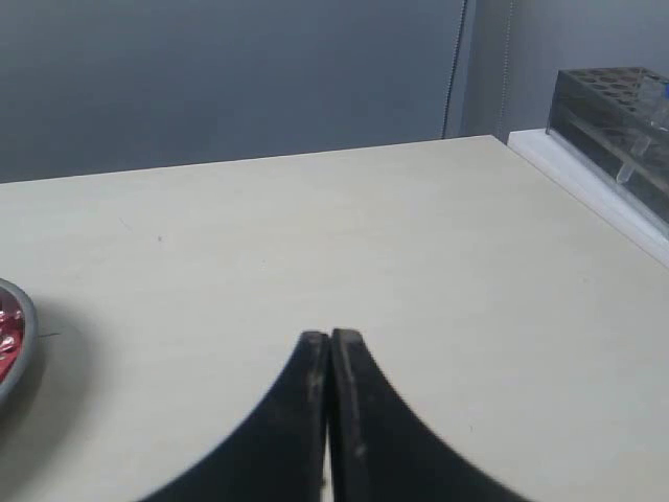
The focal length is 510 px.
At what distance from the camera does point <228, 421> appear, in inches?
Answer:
about 13.0 inches
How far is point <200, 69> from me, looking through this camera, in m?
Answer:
about 0.856 metres
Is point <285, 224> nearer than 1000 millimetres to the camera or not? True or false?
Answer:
true
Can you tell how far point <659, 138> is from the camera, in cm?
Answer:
about 48.9 centimetres
